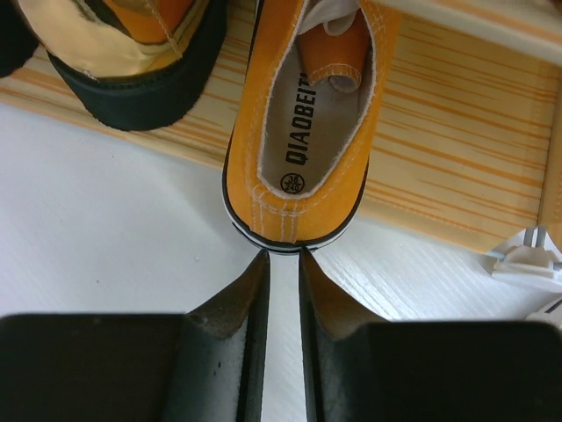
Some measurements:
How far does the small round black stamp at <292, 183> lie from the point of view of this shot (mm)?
It's roughly 133mm from the lens.

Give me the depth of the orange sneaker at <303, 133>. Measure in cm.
13.8cm or so.

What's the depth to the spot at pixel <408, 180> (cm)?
Around 19.4cm.

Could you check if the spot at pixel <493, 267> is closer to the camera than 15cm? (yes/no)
no

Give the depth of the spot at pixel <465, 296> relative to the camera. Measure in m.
I'd estimate 0.199m.

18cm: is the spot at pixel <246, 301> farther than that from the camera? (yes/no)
no

